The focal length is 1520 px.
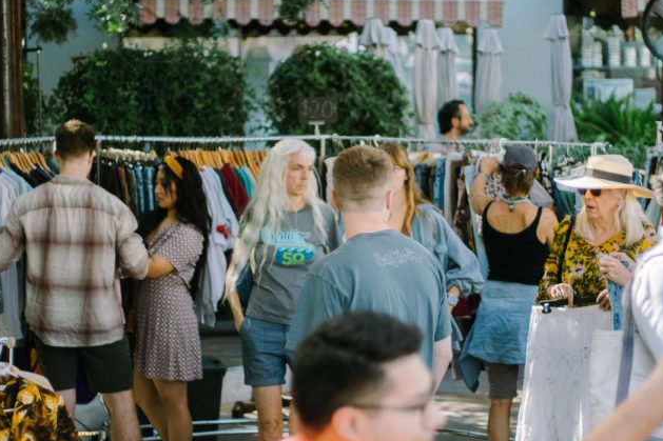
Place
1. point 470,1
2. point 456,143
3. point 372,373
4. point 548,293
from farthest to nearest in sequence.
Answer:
1. point 470,1
2. point 456,143
3. point 548,293
4. point 372,373

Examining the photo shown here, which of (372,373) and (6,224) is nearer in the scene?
(372,373)

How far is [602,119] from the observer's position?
19054 millimetres

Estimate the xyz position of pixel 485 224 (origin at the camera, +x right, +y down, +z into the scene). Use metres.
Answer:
(0.76, 0.02, 7.49)

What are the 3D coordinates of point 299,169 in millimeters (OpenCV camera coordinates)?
(-142, -227, 6829)

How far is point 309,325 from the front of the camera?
5130mm

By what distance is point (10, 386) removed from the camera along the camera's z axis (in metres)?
5.01

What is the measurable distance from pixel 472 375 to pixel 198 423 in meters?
1.82

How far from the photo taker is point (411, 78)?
56.6ft

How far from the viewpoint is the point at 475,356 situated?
7314 mm

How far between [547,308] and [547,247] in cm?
100

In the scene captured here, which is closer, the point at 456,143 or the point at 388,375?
the point at 388,375

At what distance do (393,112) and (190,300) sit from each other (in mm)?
8157

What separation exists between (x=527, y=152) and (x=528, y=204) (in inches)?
10.7

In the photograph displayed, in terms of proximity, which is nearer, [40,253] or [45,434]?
[45,434]

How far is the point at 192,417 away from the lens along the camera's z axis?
28.0ft

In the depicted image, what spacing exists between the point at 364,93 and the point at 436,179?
4493 millimetres

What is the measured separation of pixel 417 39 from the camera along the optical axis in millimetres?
16597

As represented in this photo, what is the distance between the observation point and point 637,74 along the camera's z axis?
68.2 ft

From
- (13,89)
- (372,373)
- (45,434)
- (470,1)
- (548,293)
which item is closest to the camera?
(372,373)

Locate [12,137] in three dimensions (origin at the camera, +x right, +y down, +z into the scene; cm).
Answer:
(-191, -50, 912)

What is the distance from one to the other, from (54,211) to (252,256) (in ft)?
2.99

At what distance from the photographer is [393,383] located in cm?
219
